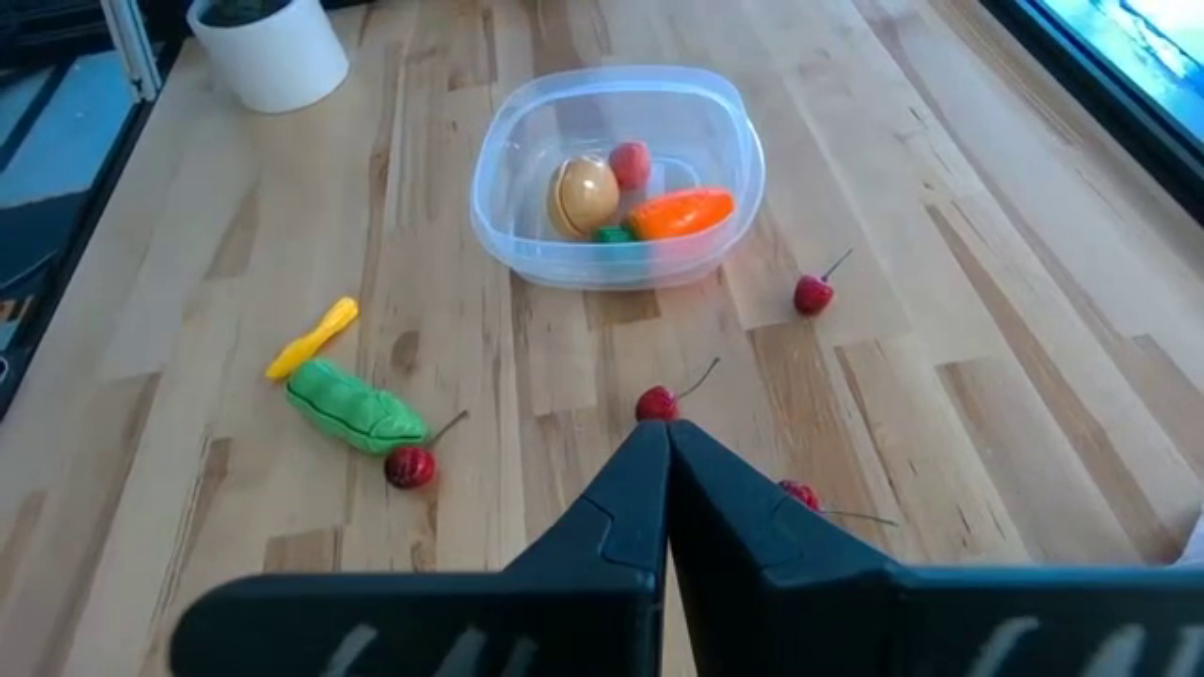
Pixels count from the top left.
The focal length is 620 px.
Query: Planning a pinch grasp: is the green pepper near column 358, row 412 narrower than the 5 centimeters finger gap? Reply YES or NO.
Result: YES.
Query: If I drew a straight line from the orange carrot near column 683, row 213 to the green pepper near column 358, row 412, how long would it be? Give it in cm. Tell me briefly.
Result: I get 21.0 centimeters.
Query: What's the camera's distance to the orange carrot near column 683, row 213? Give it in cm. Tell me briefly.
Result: Roughly 35.9 centimeters from the viewpoint.
